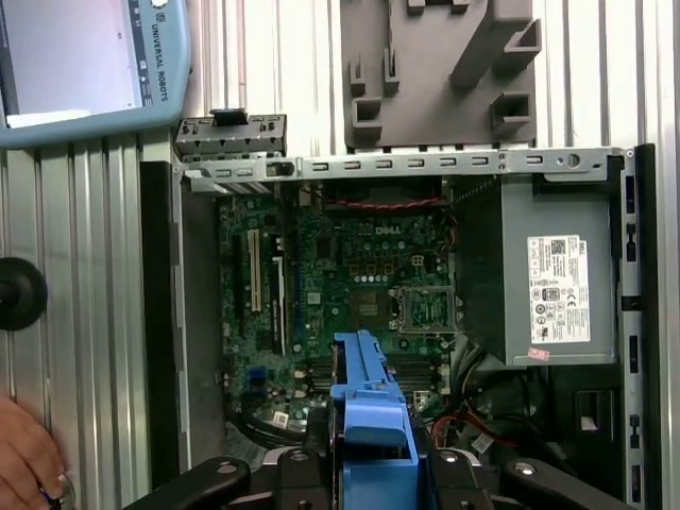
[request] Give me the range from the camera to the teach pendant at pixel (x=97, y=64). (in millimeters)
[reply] Looks like 440 mm.
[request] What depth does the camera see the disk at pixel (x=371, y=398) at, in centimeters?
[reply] 13.8 cm.
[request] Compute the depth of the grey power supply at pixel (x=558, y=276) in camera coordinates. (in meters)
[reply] The depth is 0.302 m.
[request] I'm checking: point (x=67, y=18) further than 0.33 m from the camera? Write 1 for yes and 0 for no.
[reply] 1
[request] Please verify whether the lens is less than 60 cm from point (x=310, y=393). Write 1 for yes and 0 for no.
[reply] 1
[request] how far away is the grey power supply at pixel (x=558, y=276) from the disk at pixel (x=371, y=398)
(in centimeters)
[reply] approx 22.3 cm
